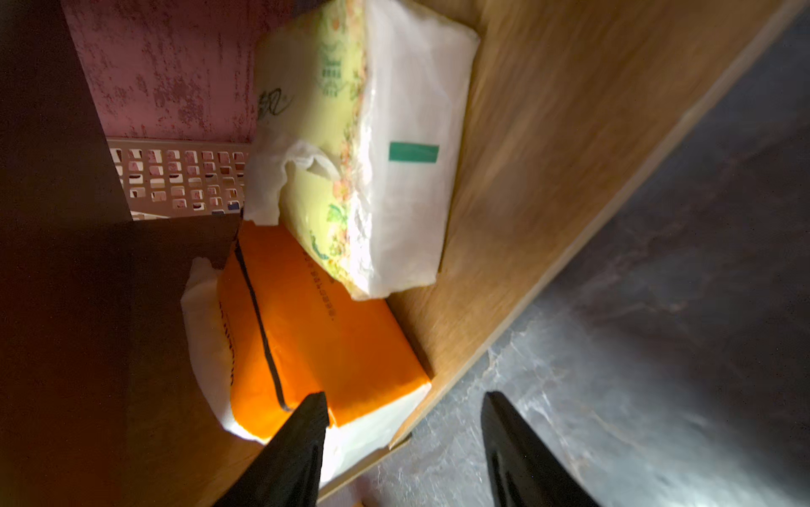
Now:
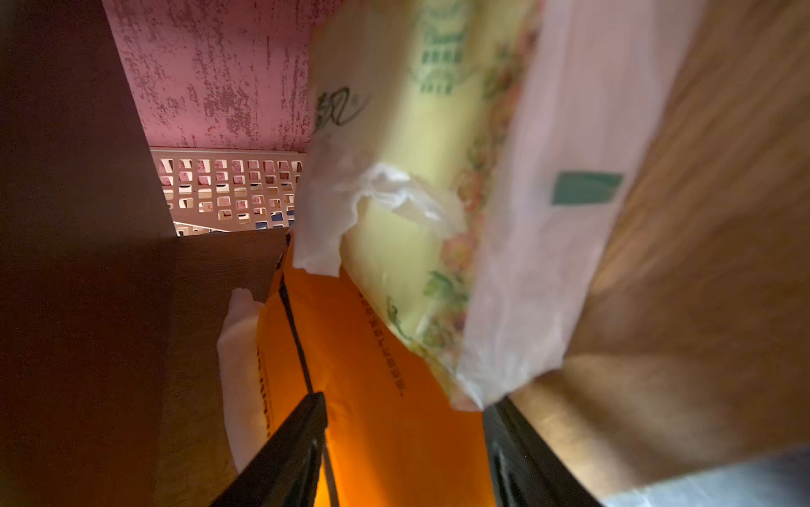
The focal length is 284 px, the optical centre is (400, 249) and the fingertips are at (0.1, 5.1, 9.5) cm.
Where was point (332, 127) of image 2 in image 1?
[269, 116]
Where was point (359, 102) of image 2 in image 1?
[287, 99]
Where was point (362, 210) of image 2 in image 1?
[291, 173]
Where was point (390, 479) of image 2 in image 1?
[323, 370]
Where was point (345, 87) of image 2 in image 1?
[278, 88]
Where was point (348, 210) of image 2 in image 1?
[280, 172]
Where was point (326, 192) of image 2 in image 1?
[266, 162]
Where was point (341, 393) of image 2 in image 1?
[284, 317]
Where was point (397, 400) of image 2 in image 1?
[329, 322]
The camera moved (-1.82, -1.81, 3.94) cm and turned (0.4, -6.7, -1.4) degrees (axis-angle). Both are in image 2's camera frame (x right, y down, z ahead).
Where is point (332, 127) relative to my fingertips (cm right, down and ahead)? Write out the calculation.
Same point in image 1: (269, 116)
Lens distortion: small
With the camera's turn undone = (269, 116) rotated by (-0.4, 6.7, 1.4) degrees = (311, 122)
Parallax in x = 311 - 332 = -21 px
Pixels from centre = 311 - 400 = -89 px
Depth = (focal length * move right - pixels from centre * move ahead) / parallax = (284 * (-1.82) - (-89) * 3.94) / (-21) = (-516.88 - (-350.66)) / (-21) = -166.22 / (-21) = 7.9 cm
Right of the camera ≈ -1.9 cm
Down from the camera ≈ -3.2 cm
Offset = (right, down, depth) - fingertips = (-1.9, -3.2, 7.9) - (0.1, 5.1, 9.5) = (-2.0, -8.3, -1.6) cm
Between the fingers? no
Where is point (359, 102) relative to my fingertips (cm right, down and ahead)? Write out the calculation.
Same point in image 1: (287, 99)
Lens distortion: small
With the camera's turn undone = (287, 99) rotated by (-0.4, 6.7, 1.4) degrees = (328, 105)
Parallax in x = 328 - 359 = -31 px
Pixels from centre = 328 - 400 = -72 px
Depth = (focal length * move right - pixels from centre * move ahead) / parallax = (284 * (-1.82) - (-72) * 3.94) / (-31) = (-516.88 - (-283.68)) / (-31) = -233.2 / (-31) = 7.5 cm
Right of the camera ≈ -1.1 cm
Down from the camera ≈ -3.6 cm
Offset = (right, down, depth) - fingertips = (-1.1, -3.6, 7.5) - (0.1, 5.1, 9.5) = (-1.2, -8.7, -2.0) cm
Between the fingers? no
